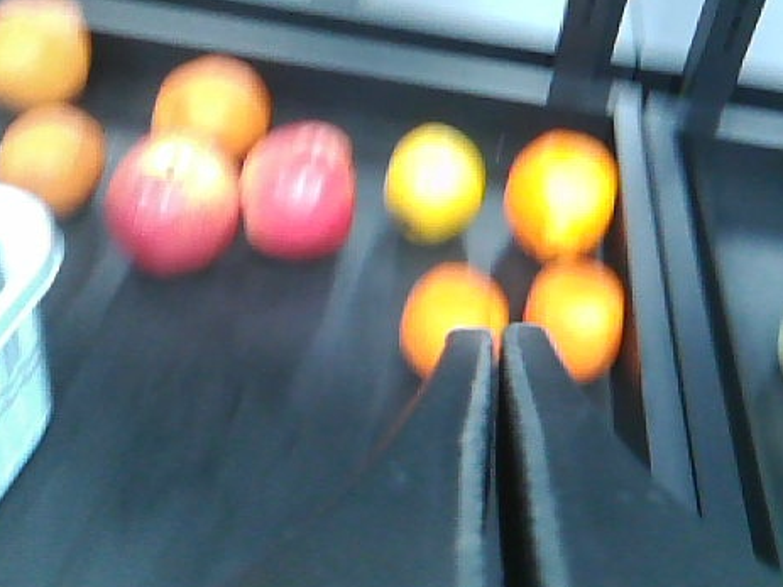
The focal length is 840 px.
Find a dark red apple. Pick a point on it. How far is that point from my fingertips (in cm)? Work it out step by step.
Where the fingertips would meet: at (496, 387), depth ≈ 12.0 cm
Dark red apple: at (298, 180), depth ≈ 62.8 cm
Forward = object depth - fingertip depth = 62.8 - 12.0 = 50.8 cm
Right of the fingertips ≈ -14.8 cm
Down from the fingertips ≈ -2.8 cm
Distance = sqrt(forward^2 + right^2 + down^2) = sqrt(50.8^2 + (-14.8)^2 + (-2.8)^2) = 53.0 cm
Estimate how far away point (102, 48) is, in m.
0.81
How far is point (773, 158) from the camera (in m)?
0.81
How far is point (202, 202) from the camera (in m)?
0.61
